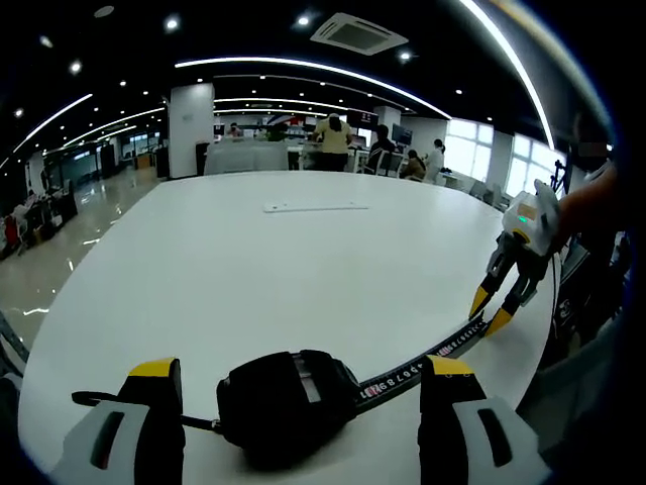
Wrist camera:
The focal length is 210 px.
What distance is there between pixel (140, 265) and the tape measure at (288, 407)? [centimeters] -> about 34.5cm
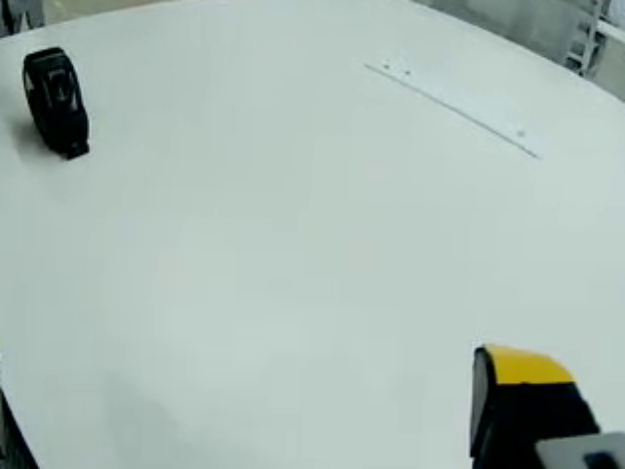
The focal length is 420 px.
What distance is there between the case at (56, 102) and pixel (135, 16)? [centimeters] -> about 44.1cm
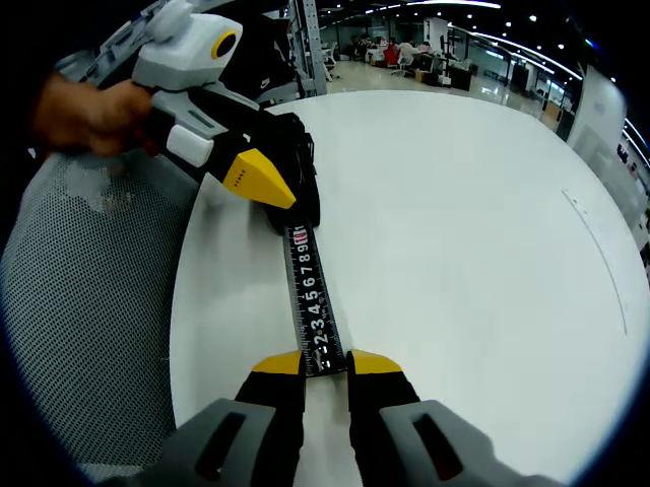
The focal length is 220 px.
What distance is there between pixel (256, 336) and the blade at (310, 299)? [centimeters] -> about 5.1cm
